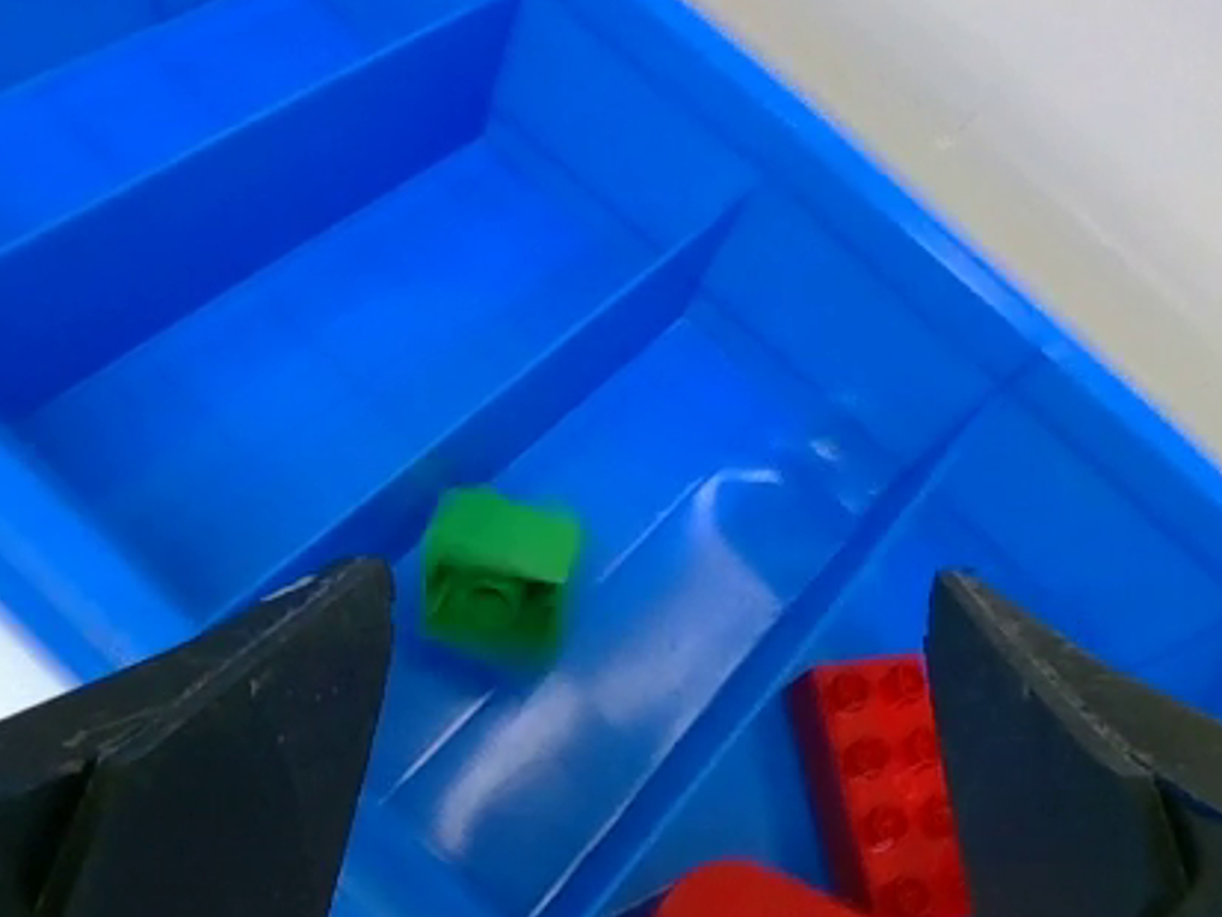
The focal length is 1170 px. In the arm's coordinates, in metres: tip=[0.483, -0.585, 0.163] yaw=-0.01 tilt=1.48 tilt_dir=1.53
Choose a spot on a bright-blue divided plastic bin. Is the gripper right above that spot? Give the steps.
Bright-blue divided plastic bin: at (699, 119)
Going straight down, the gripper lands at: (461, 855)
Gap right in the picture ~ 0.026 m
Gap up in the picture ~ 0.167 m
Picture right, in the arm's axes = (cos(yaw), sin(yaw)) = (cos(-0.01), sin(-0.01)) = (1.000, -0.010)
Picture up, in the arm's axes = (-sin(yaw), cos(yaw)) = (0.010, 1.000)
Move = gap right * picture right + gap up * picture up = 0.026 * (1.000, -0.010) + 0.167 * (0.010, 1.000) = (0.028, 0.167) m
Target = tip + move = (0.483, -0.585) + (0.028, 0.167) = (0.511, -0.418) m
Length of the move = sqrt(0.028**2 + 0.167**2) = 0.169 m
Lined up (within 0.02 m)? 0.169 >= 0.02, so no
